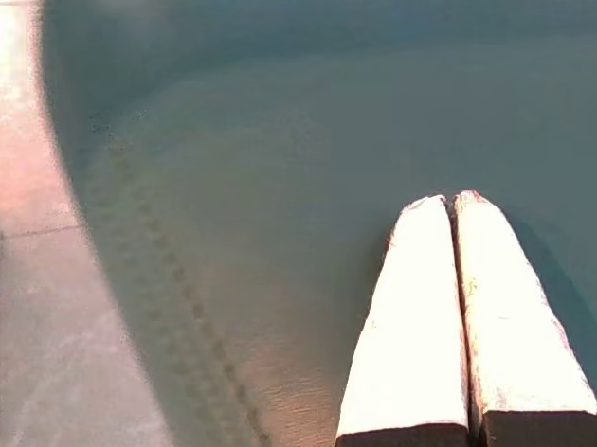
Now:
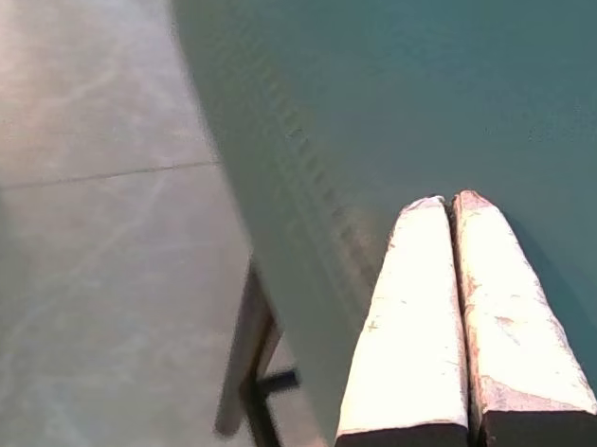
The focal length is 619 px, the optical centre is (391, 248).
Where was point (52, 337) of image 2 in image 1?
[66, 413]
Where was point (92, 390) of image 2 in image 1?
out of view
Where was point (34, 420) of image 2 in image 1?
out of view
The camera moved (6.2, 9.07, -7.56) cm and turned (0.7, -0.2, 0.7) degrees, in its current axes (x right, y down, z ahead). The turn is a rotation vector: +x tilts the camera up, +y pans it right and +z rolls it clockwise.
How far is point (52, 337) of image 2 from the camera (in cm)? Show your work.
Match in image 1: (66, 413)
Lens distortion: small
Without the rotation = (66, 413) rotated by (-0.7, 0.2, -0.7) degrees = (70, 425)
Shift in y = 425 - 337 = 88 px
Pixels from centre = 425 - 248 = 177 px
Depth = (focal length * move down - pixels from centre * move ahead) / shift = (619 * 9.07 - 177 * (-7.56)) / 88 = (5614.33 - (-1338.12)) / 88 = 6952.45 / 88 = 79.0 cm
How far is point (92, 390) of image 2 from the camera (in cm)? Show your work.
Match in image 1: out of view, so can't triangulate
Depth by eye: about 75.3 cm
